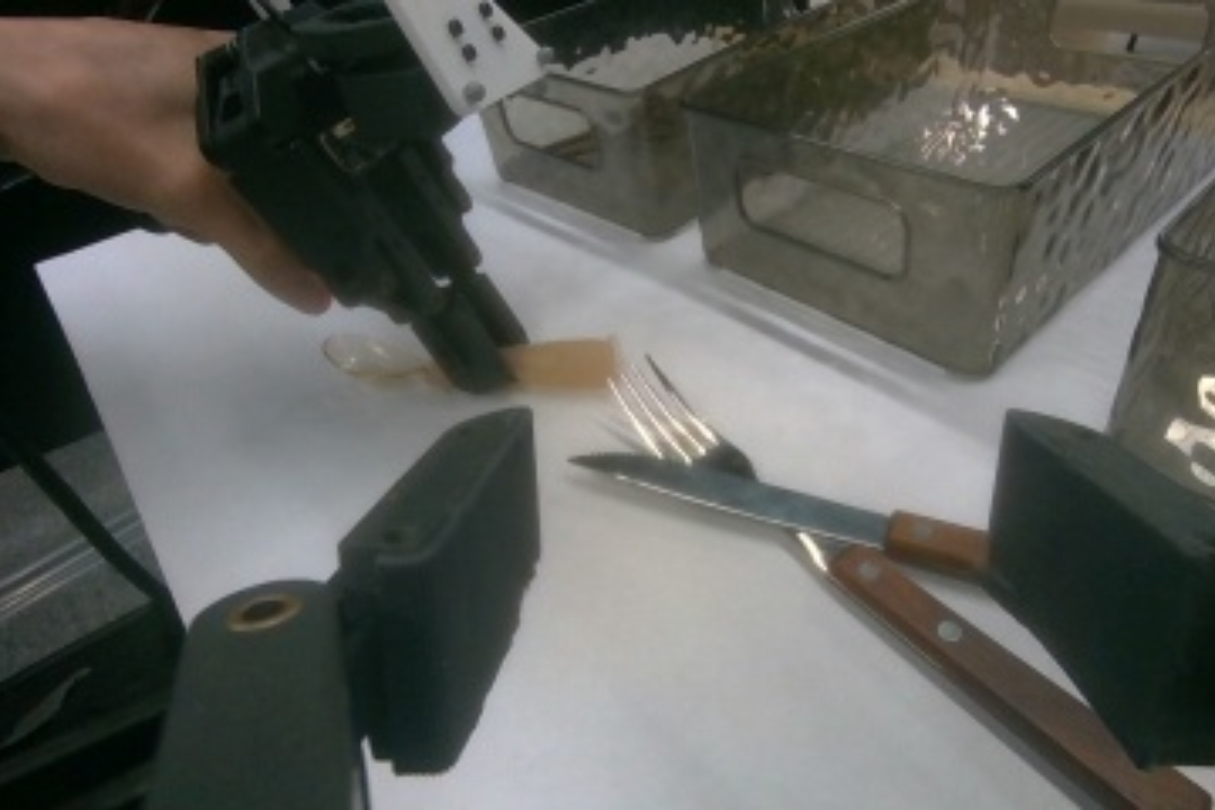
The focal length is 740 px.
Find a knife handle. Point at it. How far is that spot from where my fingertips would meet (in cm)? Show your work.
Where the fingertips would meet: pixel (755, 448), depth ≈ 11.2 cm
Knife handle: pixel (1034, 707), depth ≈ 17.0 cm
Forward = object depth − fingertip depth = 17.0 − 11.2 = 5.8 cm
Right of the fingertips ≈ 7.0 cm
Down from the fingertips ≈ 6.4 cm
Total distance = √(forward² + right² + down²) = √(5.8² + 7.0² + 6.4²) = 11.1 cm
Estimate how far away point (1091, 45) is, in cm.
41.3
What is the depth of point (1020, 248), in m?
0.24
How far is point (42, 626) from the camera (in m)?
1.03
